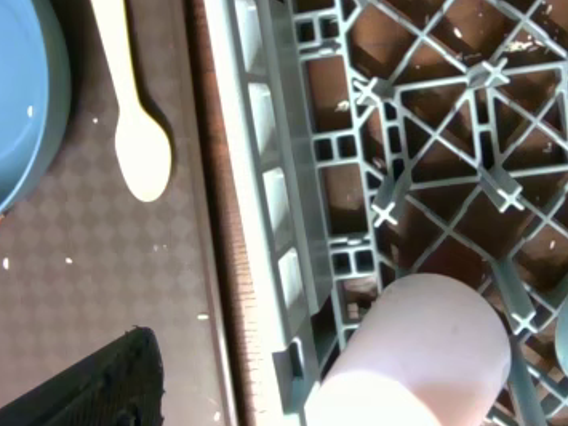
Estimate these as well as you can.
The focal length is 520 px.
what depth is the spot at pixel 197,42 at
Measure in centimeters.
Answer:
31.8
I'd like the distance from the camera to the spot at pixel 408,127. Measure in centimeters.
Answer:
28.3
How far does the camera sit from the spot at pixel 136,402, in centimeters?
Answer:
9.4
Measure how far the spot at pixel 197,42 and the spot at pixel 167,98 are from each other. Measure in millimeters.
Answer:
39
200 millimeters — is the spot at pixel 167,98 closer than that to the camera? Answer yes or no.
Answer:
no
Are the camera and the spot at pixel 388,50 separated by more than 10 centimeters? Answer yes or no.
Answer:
yes
